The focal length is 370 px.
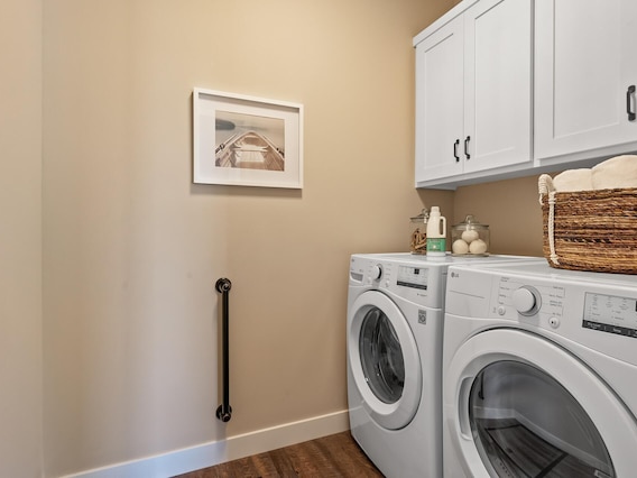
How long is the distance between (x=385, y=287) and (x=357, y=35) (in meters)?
1.40

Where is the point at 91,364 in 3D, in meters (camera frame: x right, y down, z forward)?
(-0.92, 0.51, 1.53)

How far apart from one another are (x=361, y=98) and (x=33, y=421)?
79.8 inches

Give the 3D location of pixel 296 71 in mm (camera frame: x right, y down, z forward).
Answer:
(-109, -849, 1885)

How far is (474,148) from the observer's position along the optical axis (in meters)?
1.72

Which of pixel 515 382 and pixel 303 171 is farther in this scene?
pixel 303 171

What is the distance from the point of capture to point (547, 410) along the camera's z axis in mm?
931

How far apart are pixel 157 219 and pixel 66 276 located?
40cm

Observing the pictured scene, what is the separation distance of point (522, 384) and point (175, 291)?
4.49ft

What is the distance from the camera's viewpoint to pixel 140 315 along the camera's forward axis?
5.27 feet

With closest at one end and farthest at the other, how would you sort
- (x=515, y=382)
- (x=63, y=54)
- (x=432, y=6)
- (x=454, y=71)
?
(x=515, y=382) → (x=63, y=54) → (x=454, y=71) → (x=432, y=6)

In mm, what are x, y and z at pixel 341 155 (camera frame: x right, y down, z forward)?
(125, -449, 1993)

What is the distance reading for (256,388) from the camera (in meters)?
1.80

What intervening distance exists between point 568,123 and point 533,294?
81 centimetres

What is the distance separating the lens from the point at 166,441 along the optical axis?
164cm

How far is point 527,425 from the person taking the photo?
39.0 inches

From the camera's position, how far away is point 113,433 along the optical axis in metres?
1.56

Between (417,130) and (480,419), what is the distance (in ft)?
5.00

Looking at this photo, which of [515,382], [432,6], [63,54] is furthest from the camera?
[432,6]

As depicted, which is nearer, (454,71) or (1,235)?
(1,235)

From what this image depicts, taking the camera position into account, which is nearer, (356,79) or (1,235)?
(1,235)

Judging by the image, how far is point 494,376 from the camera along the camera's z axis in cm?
106

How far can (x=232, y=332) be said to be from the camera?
1.76 meters
